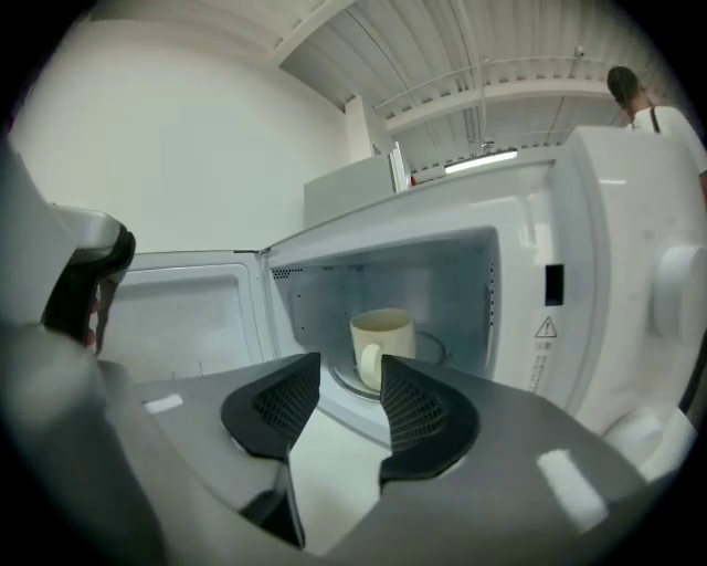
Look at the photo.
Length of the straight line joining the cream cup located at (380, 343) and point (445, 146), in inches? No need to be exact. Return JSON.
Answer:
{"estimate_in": 127}
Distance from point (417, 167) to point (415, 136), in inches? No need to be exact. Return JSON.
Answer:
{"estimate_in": 33}
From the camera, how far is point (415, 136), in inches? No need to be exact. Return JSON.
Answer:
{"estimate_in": 75}
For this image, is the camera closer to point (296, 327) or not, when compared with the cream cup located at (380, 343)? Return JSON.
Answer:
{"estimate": false}
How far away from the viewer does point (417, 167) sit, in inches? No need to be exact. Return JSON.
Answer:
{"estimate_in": 106}
